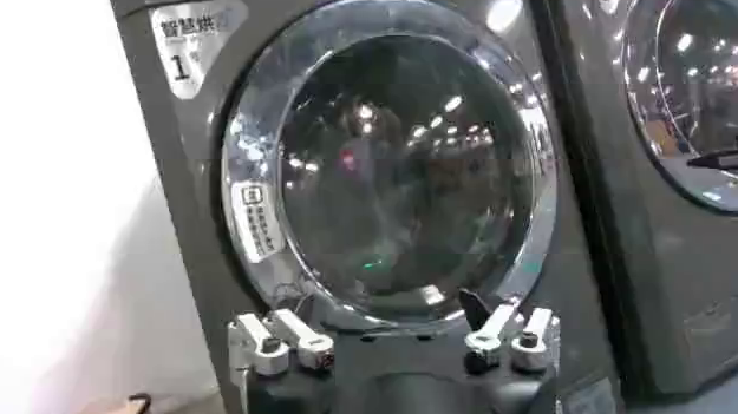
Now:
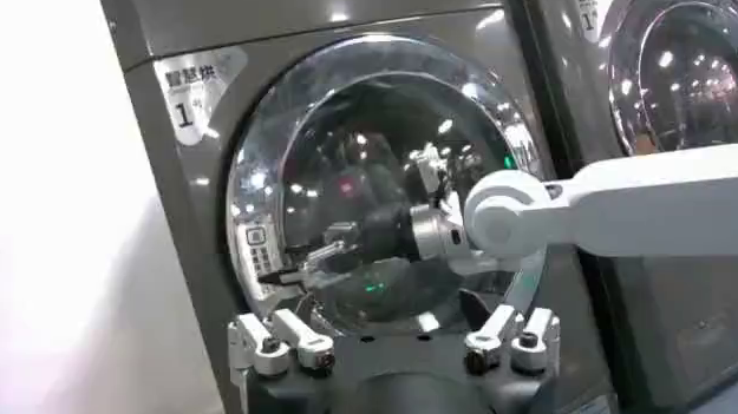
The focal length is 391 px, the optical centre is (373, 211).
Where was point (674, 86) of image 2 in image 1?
[692, 71]
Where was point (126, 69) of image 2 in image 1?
[121, 17]
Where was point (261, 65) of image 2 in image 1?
[261, 19]
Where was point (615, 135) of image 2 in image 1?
[630, 115]
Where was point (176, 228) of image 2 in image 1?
[169, 186]
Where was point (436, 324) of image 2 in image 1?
[440, 298]
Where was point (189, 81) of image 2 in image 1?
[186, 33]
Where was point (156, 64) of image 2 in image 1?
[151, 12]
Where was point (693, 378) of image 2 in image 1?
[700, 366]
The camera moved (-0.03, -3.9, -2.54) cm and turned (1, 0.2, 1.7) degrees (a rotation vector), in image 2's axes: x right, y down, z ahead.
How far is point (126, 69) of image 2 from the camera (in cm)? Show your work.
Match in image 1: (121, 17)
Lens distortion: small
Corrected for the turn = (121, 17) rotated by (-1, -0.2, -1.7) degrees = (116, 33)
Parallax in y = 33 − 69 = -36 px
Pixels from centre = 33 − 211 = -178 px
Depth = (focal length × move down − pixels from centre × move ahead) / parallax = (391 × (-3.9) − (-178) × (-2.54)) / (-36) = (-1524.9 − 452.12) / (-36) = -1977.02 / (-36) = 54.9 cm
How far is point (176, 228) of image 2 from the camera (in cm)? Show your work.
Match in image 1: (169, 186)
Lens distortion: small
Corrected for the turn = (169, 186) rotated by (-1, -0.2, -1.7) degrees = (167, 199)
Parallax in y = 199 − 228 = -29 px
Pixels from centre = 199 − 211 = -12 px
Depth = (focal length × move down − pixels from centre × move ahead) / parallax = (391 × (-3.9) − (-12) × (-2.54)) / (-29) = (-1524.9 − 30.48) / (-29) = -1555.38 / (-29) = 53.6 cm
